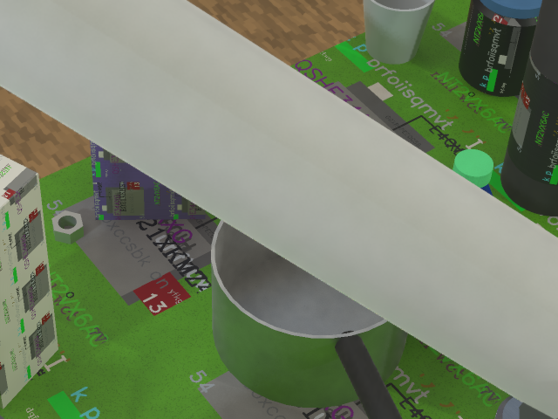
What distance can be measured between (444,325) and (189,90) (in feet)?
0.457

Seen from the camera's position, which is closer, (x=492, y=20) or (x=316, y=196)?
(x=316, y=196)

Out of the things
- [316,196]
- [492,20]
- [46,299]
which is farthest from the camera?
[492,20]

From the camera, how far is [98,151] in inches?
45.94

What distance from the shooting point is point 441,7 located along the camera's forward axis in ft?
4.813

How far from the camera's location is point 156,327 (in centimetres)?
115.0

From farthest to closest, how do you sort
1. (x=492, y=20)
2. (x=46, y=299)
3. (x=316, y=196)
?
(x=492, y=20), (x=46, y=299), (x=316, y=196)

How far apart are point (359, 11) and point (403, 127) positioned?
1570mm

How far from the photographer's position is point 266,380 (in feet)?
3.571

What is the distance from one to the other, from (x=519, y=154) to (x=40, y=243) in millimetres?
457

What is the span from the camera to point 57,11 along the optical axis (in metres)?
0.498

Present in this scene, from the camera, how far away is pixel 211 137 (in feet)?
1.685

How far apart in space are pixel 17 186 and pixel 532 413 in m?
0.497

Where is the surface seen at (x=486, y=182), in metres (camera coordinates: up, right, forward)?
(0.020, 0.159, 1.044)

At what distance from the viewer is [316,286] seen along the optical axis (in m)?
1.185

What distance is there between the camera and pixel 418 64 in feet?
4.596

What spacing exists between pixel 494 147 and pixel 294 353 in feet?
1.241

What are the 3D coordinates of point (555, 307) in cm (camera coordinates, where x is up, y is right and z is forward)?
(-3.9, 11.1, 54.3)

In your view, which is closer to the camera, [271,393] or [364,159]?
[364,159]

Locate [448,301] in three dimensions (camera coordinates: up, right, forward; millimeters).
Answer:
(-36, 67, 538)

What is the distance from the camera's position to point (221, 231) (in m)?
1.108

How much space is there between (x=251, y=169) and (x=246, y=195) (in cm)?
1.2

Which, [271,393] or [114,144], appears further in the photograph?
[271,393]
